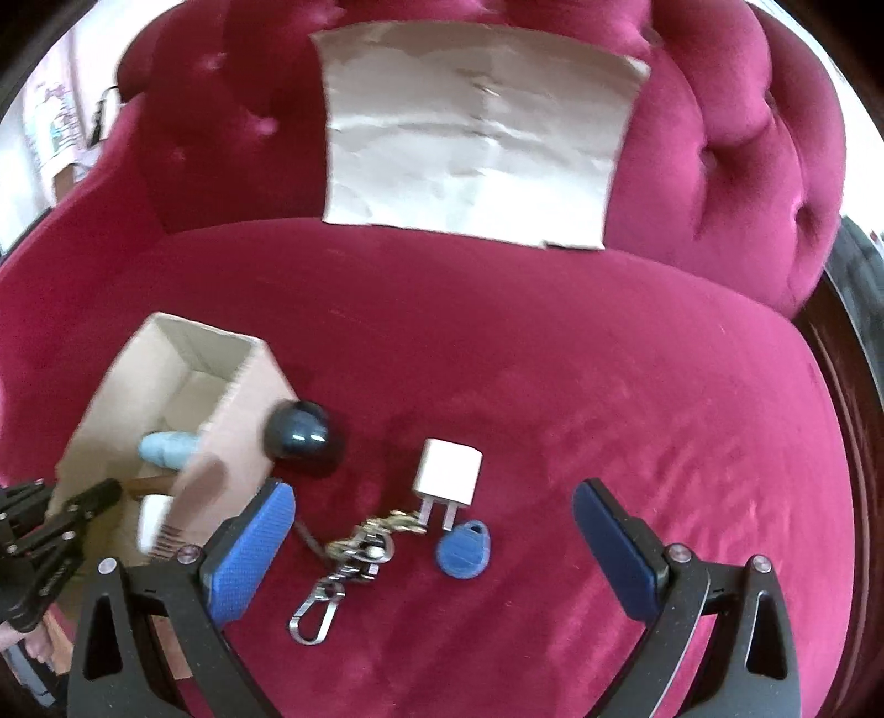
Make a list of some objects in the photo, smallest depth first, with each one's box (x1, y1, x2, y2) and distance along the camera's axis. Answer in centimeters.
1. metal keychain: [288, 511, 426, 646], 15.8 cm
2. blue key fob: [436, 520, 490, 579], 16.3 cm
3. light blue bottle: [139, 431, 199, 471], 16.6 cm
4. black ball: [264, 400, 337, 459], 16.7 cm
5. white power adapter: [413, 439, 482, 531], 16.8 cm
6. cardboard box: [48, 313, 296, 572], 20.7 cm

